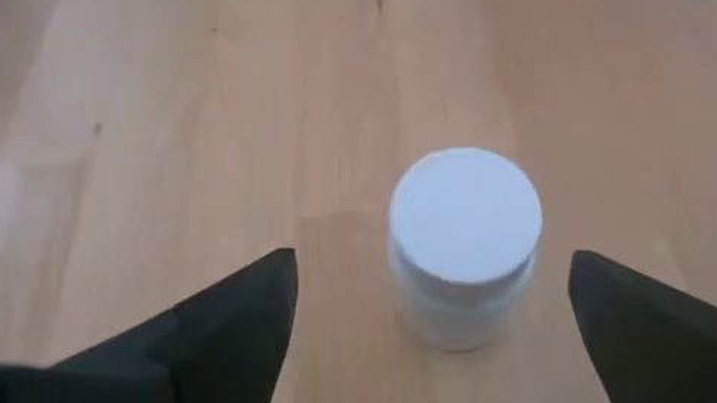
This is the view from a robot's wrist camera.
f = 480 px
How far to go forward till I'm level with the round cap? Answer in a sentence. Only counting the approach direction, the round cap is forward of the fingertip plane by 0.008 metres.
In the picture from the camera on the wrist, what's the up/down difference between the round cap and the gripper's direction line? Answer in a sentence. The up/down offset of the round cap from the tool axis, in the gripper's frame, is 0.013 metres up.
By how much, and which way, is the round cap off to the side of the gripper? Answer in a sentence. Laterally, the round cap lies away from the gripper tips by 0.007 metres to the right.
